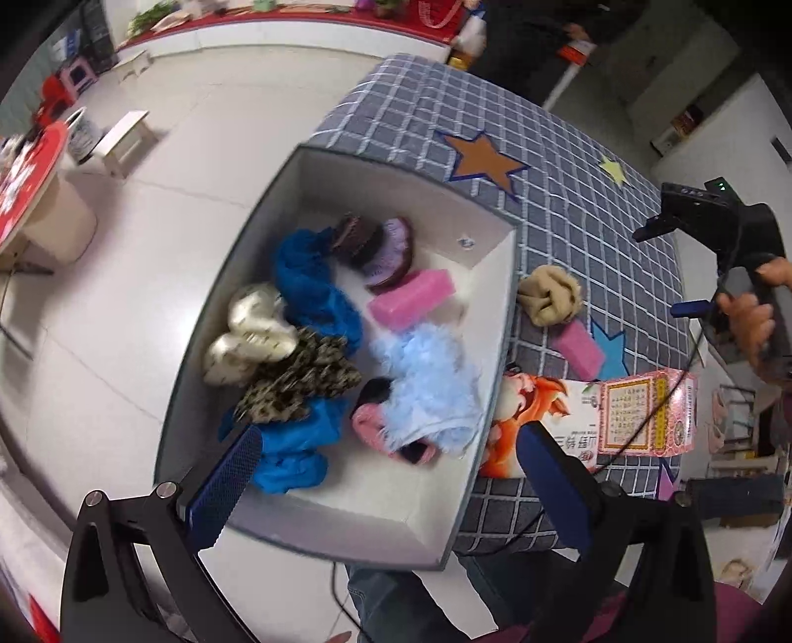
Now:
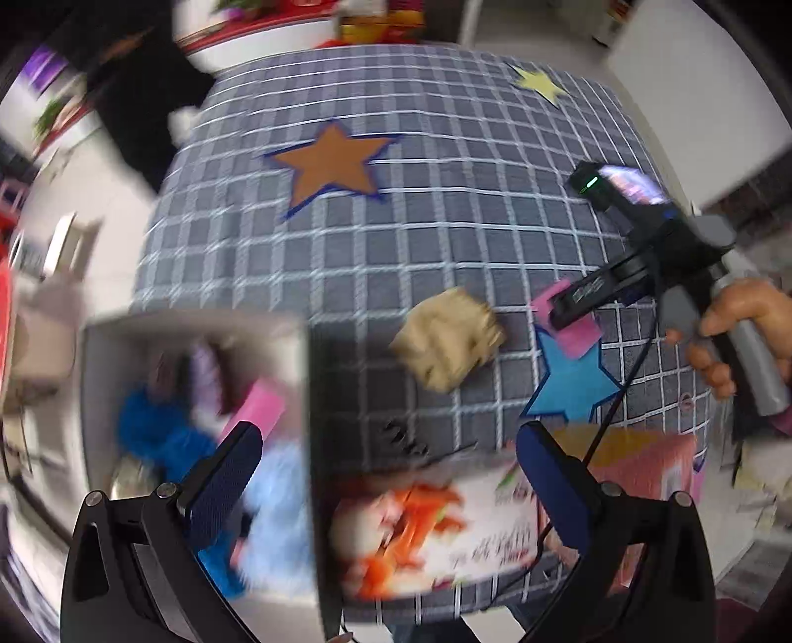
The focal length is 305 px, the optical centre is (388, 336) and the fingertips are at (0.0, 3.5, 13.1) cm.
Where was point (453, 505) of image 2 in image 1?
[561, 391]
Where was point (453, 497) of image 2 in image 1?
[561, 386]
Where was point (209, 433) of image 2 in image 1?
[351, 302]
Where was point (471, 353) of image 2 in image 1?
[571, 306]
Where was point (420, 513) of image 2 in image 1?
[544, 391]
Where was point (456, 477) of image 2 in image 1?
[558, 378]
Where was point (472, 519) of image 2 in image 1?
[569, 409]
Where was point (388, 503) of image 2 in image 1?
[524, 378]
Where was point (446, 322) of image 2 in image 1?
[558, 281]
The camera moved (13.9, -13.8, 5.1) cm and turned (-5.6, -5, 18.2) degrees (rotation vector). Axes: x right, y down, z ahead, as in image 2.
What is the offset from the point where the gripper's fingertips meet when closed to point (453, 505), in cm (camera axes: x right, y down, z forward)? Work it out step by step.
In image 1: (561, 391)
Lens distortion: too large to triangulate
Depth by eye: about 17.5 cm
Right of the camera: about 4.2 cm
Down from the camera: about 11.1 cm
From the fingertips = (right, down, depth) - fingertips = (4.2, 11.1, 17.5) - (0.0, 3.5, 13.1) = (4.2, 7.6, 4.4) cm
If I closed now, would that point be between the fingertips? no
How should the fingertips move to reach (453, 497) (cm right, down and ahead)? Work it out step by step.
In image 1: (561, 386)
Lens distortion: too large to triangulate
Depth by eye: about 17.7 cm
Right of the camera: about 4.2 cm
Down from the camera: about 10.5 cm
From the fingertips = (right, down, depth) - fingertips = (4.2, 10.5, 17.7) - (0.0, 3.5, 13.1) = (4.2, 7.0, 4.6) cm
If I closed now, would that point be between the fingertips? no
